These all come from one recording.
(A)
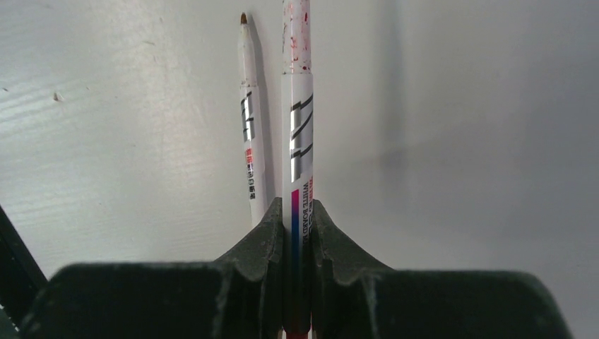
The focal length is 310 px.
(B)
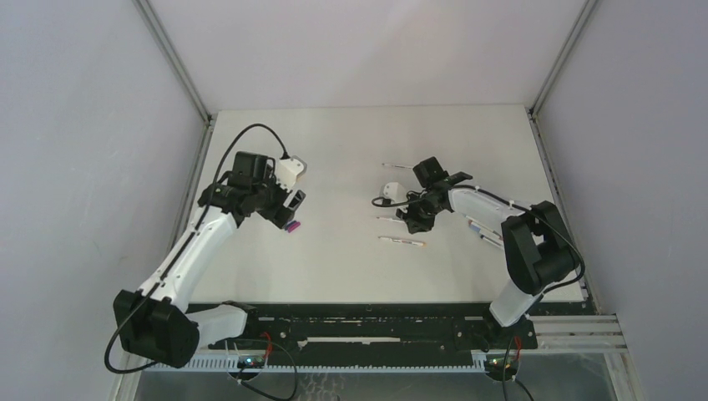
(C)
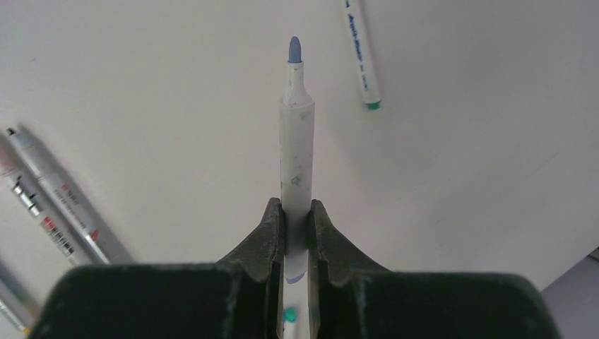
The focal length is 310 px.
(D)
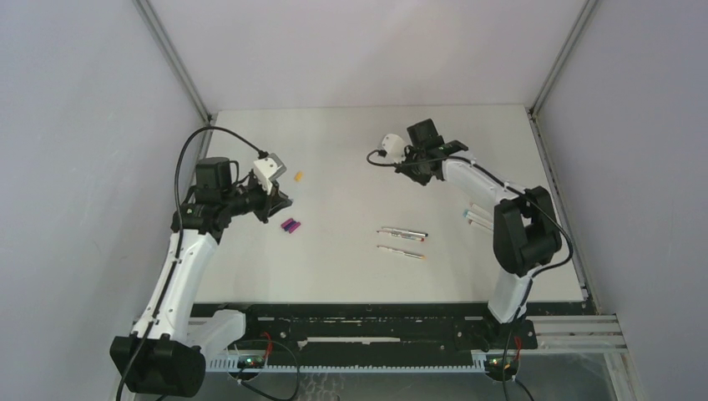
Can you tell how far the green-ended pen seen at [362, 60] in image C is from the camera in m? 0.23
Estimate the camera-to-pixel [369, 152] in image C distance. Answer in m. 0.26
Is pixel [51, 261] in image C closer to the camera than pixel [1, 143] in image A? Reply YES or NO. NO.
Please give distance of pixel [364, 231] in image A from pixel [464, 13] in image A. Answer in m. 0.13
